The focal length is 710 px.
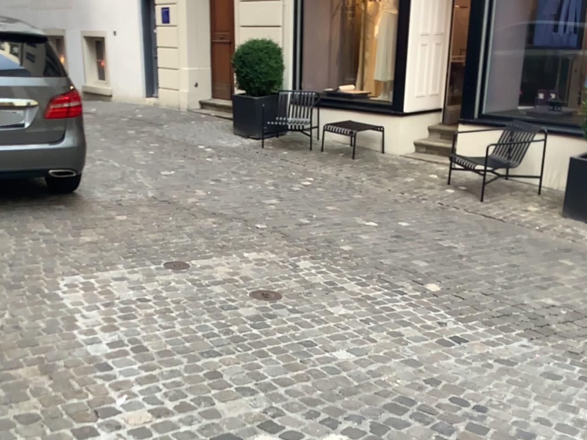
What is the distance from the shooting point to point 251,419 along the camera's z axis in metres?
2.86

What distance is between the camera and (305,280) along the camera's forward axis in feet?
15.9

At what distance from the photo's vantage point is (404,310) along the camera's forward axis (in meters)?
4.49

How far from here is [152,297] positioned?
13.7ft

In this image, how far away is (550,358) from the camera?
156 inches

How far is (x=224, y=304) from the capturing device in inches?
166

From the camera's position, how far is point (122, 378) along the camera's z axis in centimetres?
310

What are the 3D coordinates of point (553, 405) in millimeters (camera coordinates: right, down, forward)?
(1196, 858, 3333)

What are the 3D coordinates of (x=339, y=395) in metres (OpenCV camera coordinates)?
(0.21, 0.79, 3.18)

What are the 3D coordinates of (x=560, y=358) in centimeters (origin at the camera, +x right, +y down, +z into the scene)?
(146, 76, 399)

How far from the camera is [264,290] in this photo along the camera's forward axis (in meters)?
4.53

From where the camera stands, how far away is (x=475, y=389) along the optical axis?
343 cm
